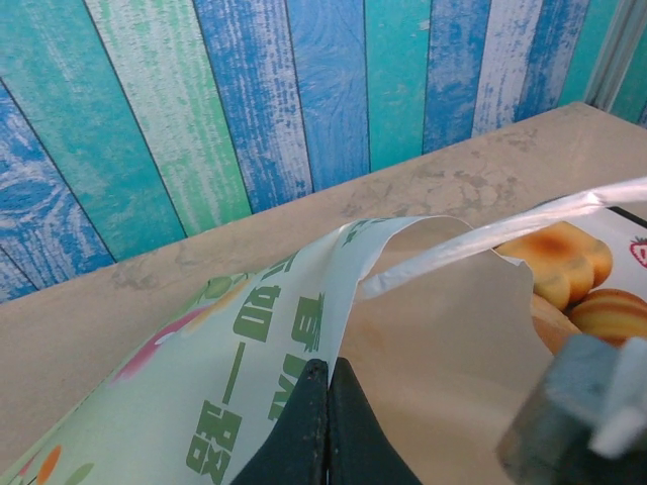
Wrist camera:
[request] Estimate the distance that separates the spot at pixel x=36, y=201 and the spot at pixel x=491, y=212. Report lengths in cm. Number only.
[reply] 53.4
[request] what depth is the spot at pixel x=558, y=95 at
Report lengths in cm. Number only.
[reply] 67.9
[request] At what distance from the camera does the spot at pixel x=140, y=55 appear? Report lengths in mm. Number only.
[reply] 394
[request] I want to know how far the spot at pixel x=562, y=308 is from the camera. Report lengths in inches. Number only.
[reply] 13.9
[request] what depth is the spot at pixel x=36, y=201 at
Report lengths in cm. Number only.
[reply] 43.2
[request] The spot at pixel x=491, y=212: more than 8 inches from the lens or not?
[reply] Yes
